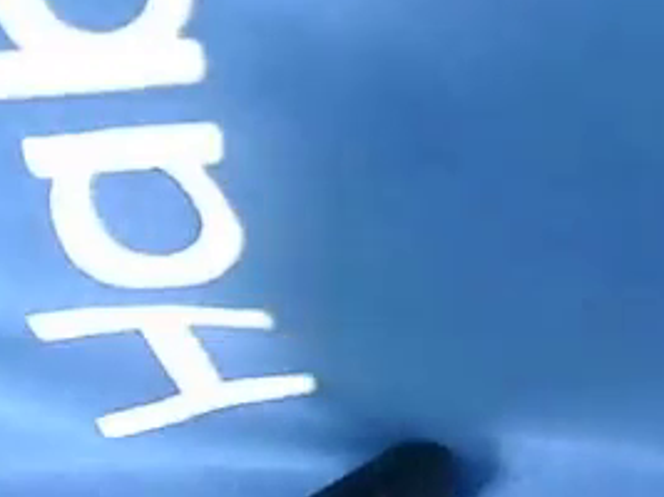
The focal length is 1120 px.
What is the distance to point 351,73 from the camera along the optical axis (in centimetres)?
9.8

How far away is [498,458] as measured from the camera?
0.121 meters

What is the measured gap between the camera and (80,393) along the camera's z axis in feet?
0.406

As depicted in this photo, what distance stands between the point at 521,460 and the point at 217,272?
3.8 centimetres

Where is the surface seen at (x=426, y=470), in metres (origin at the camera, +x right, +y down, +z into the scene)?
(0.010, 0.024, 0.118)

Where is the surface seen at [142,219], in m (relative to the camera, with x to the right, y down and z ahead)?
(-0.017, -0.003, 0.111)

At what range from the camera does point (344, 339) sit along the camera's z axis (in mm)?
115

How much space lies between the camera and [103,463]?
5.06 inches

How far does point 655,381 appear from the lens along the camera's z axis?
0.363ft

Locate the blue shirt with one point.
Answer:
(578, 197)

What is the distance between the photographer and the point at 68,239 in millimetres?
113

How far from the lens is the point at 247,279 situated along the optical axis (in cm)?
11.3

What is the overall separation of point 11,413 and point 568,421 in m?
0.059
